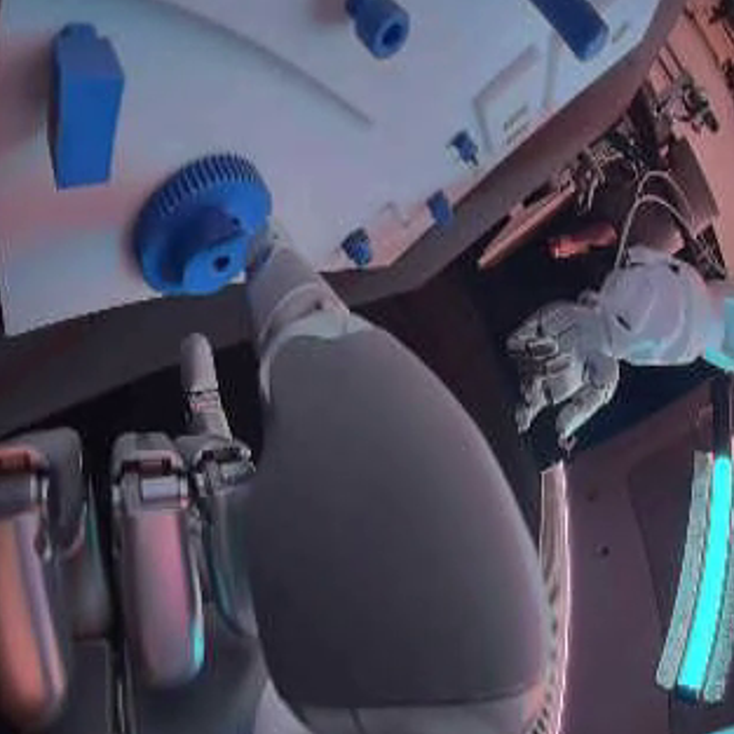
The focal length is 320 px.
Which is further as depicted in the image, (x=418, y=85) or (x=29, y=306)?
(x=418, y=85)

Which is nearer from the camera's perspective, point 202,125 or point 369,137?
point 202,125

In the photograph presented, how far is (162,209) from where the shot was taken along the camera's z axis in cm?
9.3

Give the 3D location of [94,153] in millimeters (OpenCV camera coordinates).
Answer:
(-52, -38, 44)

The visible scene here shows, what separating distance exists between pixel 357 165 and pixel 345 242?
82 mm

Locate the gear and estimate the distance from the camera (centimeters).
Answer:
[205,223], 10.4 centimeters

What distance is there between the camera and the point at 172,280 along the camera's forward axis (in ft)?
0.368

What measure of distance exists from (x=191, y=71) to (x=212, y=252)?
5.7cm

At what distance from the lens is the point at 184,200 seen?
9.5 cm

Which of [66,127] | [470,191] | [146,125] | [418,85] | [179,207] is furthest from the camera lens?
[470,191]

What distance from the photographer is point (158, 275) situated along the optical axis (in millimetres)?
108

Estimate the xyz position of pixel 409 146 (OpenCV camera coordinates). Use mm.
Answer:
(31, -110, 186)

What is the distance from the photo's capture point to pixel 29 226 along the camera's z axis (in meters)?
0.056

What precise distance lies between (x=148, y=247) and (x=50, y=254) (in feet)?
0.123

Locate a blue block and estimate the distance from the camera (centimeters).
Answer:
(85,102), 3.5 centimeters

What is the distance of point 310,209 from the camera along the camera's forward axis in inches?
7.07

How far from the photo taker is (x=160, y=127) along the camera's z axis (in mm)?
73

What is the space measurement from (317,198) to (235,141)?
0.076 m

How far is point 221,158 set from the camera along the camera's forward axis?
0.333 ft
